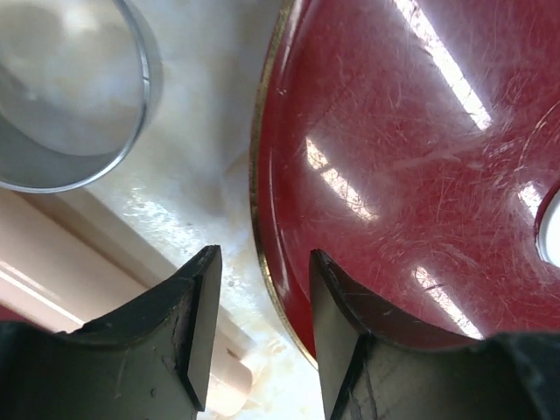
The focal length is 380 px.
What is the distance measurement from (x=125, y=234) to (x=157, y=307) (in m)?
0.087

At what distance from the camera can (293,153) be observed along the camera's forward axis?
150 mm

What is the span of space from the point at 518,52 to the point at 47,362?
6.91 inches

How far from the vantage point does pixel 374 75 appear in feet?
0.471

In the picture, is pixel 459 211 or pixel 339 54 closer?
pixel 339 54

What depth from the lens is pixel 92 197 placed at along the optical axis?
153 mm

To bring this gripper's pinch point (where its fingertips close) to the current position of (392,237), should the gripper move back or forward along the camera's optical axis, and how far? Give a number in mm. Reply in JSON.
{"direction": "forward", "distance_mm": 24}

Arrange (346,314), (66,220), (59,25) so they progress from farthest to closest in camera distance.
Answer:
(66,220)
(59,25)
(346,314)

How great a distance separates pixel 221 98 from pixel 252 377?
0.147 meters

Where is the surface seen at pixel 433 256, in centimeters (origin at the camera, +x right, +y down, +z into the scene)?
(7.1, 2.2, 17.9)

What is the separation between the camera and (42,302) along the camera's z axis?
0.438ft

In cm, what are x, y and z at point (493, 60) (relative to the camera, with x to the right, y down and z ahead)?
(8.1, -5.7, 14.7)

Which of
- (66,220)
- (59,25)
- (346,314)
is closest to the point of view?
(346,314)

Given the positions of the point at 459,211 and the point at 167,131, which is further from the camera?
the point at 459,211

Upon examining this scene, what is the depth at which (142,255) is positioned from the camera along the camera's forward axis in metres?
0.167

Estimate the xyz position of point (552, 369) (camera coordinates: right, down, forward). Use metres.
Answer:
(0.023, 0.013, 0.032)

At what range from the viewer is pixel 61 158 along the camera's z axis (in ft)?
0.471

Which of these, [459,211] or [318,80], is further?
[459,211]

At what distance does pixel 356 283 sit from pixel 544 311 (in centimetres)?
15.2

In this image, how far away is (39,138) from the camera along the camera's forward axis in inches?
5.59

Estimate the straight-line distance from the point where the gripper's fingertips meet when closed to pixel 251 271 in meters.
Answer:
0.031

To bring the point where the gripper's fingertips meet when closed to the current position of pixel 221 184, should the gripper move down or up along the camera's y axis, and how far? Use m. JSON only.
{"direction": "up", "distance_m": 0.030}

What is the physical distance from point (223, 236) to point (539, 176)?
0.462 feet

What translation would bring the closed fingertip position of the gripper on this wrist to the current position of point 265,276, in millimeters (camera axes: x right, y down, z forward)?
(1, 8, 6)

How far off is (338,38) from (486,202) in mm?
98

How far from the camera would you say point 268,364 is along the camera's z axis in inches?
7.95

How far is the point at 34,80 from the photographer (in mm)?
133
